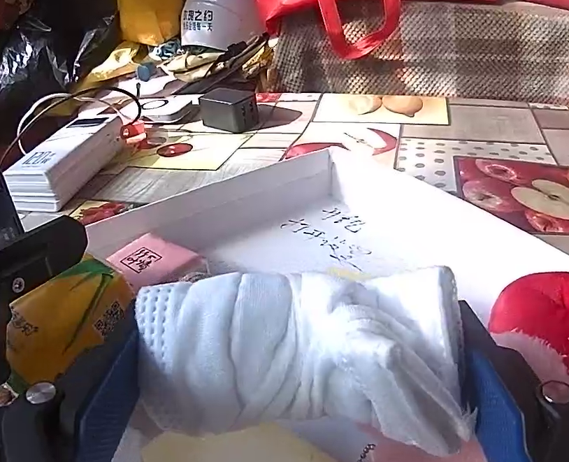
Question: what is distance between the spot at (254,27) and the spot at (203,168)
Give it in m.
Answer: distance from the spot at (254,27) to the spot at (203,168) is roughly 0.489 meters

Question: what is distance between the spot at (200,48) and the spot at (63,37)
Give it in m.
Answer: distance from the spot at (200,48) to the spot at (63,37) is roughly 0.367 meters

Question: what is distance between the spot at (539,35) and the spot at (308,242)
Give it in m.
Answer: distance from the spot at (539,35) to the spot at (308,242) is roughly 0.497 meters

